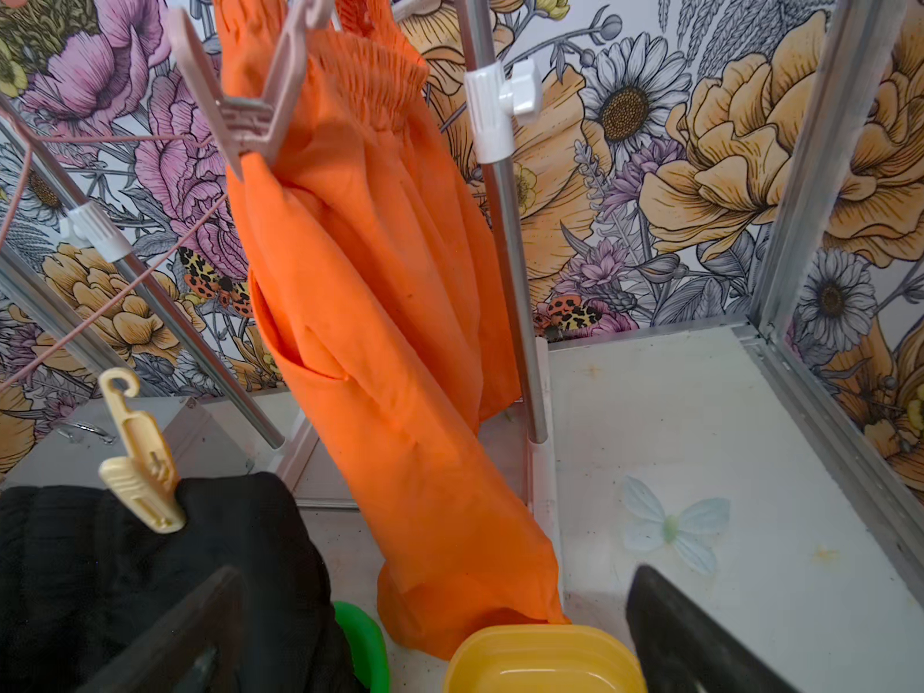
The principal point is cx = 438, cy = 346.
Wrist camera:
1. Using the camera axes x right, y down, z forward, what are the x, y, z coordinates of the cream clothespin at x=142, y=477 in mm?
(-133, 49, 176)
